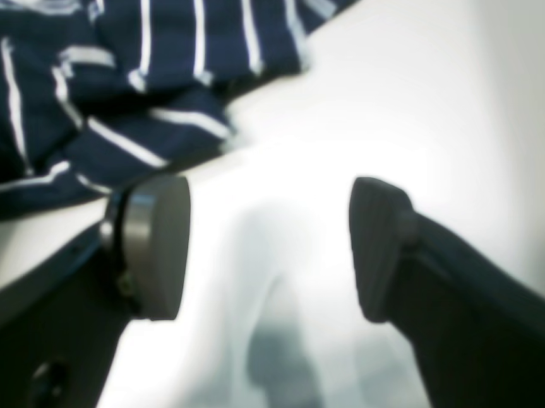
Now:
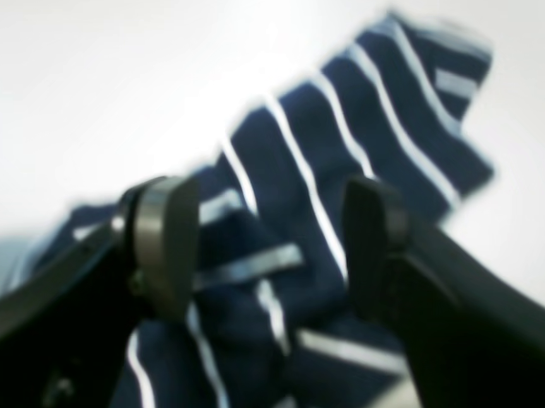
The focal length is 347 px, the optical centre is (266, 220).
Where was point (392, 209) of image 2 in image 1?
on the gripper
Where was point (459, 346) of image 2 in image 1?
on the gripper
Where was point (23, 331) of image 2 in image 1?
on the gripper
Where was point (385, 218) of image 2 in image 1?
on the gripper
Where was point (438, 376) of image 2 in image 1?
on the gripper
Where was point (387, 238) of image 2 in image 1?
on the gripper
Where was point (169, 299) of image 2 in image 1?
on the gripper
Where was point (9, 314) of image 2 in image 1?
on the gripper
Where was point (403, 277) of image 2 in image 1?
on the gripper
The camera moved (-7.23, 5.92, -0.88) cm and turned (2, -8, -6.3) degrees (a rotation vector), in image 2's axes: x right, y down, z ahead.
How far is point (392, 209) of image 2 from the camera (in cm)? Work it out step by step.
Match in image 1: it moves with the camera, so can't triangulate
Estimated depth ≈ 8.2 cm
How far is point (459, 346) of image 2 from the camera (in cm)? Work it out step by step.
Match in image 1: it moves with the camera, so can't triangulate
Estimated depth ≈ 6.3 cm
